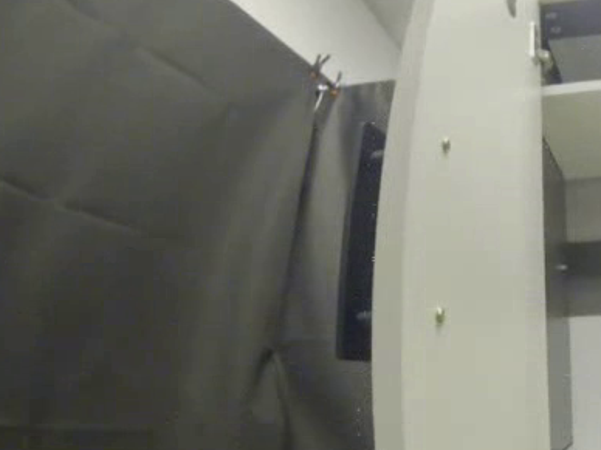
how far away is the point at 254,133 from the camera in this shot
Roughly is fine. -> About 1.29 m.
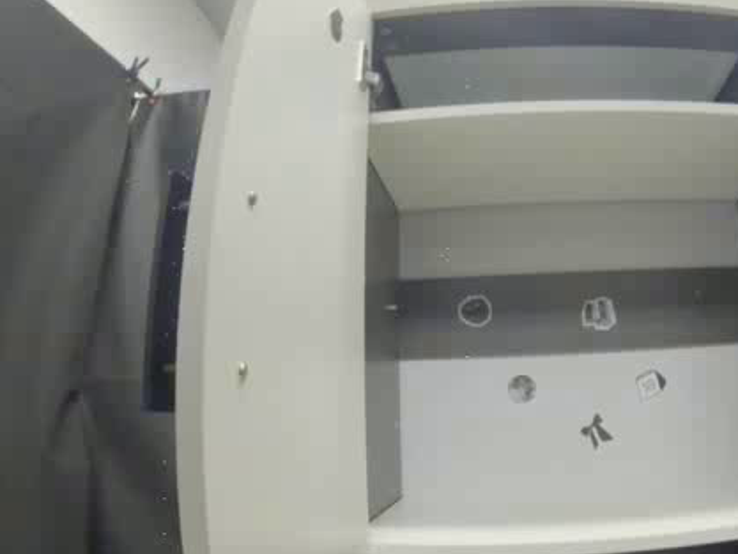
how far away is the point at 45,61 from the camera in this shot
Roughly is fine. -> About 1.08 m.
